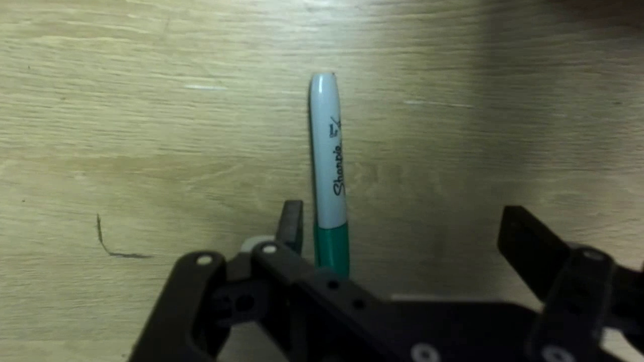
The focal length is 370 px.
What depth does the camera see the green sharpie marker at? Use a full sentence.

From the lens, the green sharpie marker is about 220 mm away.

